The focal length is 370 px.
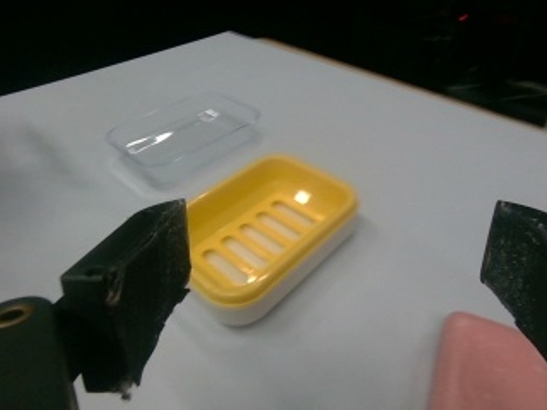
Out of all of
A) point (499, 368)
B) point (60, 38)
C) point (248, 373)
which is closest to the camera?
point (499, 368)

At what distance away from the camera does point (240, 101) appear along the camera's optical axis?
1.532ft

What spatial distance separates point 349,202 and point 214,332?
124 millimetres

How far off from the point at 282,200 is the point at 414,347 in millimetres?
145

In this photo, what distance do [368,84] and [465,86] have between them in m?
1.521

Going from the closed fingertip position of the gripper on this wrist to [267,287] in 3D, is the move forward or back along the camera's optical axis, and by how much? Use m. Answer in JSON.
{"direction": "forward", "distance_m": 0.103}

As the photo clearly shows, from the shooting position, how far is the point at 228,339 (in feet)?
0.746

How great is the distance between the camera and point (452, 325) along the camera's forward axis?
0.196m

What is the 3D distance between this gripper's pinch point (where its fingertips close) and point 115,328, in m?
0.066

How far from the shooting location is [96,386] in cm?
6.8

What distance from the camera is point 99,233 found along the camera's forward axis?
30.1 cm

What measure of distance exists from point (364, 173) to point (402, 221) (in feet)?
0.224

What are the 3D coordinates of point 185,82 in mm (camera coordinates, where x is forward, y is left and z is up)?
(516, 119, 167)

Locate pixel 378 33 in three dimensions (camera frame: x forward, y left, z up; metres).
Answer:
(1.644, -0.477, 0.777)

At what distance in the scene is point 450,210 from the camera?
0.301 m

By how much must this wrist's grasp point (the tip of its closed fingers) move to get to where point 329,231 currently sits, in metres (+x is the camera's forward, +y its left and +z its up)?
(0.134, -0.021, -0.011)

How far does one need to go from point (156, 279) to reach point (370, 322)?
0.184m

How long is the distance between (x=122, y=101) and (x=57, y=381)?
48.4 cm

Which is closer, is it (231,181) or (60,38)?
(231,181)

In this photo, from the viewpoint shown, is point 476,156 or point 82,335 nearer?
point 82,335

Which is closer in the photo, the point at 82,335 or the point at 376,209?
the point at 82,335

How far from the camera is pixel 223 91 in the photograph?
0.493m

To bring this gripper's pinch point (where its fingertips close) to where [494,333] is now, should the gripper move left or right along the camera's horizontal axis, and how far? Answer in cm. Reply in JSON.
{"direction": "right", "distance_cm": 10.0}

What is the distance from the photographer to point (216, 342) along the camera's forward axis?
22.6cm

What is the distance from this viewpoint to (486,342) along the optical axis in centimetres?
18.4

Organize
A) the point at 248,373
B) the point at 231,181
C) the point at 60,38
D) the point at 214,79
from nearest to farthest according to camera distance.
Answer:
the point at 248,373 → the point at 231,181 → the point at 214,79 → the point at 60,38

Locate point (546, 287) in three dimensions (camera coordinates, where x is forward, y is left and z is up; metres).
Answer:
(0.071, -0.055, -0.017)
